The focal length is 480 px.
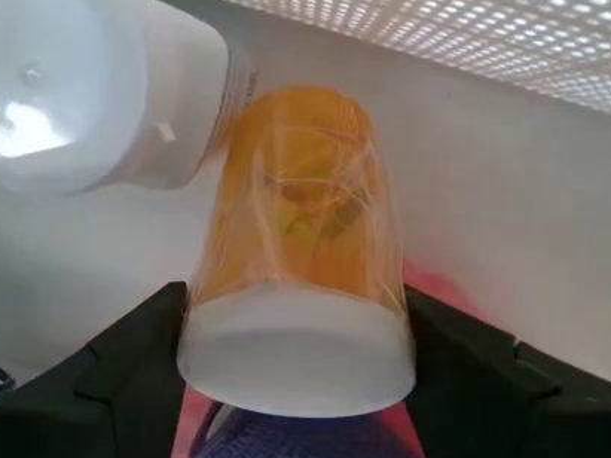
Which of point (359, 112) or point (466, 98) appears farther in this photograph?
point (466, 98)

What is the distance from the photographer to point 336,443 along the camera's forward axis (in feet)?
0.414

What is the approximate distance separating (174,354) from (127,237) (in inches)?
3.34

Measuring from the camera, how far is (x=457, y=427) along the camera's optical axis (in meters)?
0.080

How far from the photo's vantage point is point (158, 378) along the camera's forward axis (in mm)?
77

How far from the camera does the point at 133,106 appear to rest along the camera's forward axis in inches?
2.83

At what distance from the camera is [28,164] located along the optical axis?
7.2cm

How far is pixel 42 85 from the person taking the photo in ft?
0.225

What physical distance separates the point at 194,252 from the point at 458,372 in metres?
0.103

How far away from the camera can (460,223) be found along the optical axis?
0.514ft

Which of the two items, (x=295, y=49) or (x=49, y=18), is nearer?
(x=49, y=18)

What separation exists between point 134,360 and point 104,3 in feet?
0.172

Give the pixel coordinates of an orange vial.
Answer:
(302,247)

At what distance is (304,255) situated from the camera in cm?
8.2

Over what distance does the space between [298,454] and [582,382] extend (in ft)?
0.247

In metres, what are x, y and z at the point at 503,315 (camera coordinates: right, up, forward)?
(0.063, -0.028, 0.165)

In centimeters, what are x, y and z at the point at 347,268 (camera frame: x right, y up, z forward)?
(0.7, -0.7, 8.3)

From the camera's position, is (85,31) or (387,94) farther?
(387,94)
